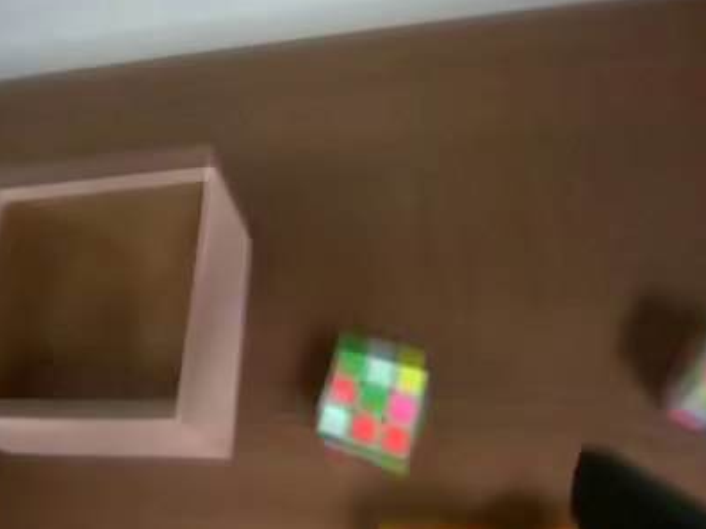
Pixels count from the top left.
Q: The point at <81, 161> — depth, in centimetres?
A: approx. 55.4 cm
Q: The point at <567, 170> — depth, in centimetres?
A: approx. 48.8 cm
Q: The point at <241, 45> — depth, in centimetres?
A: approx. 63.7 cm
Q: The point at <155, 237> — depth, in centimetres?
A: approx. 48.3 cm
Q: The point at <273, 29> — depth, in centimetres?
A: approx. 62.1 cm
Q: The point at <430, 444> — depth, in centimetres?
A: approx. 39.8 cm
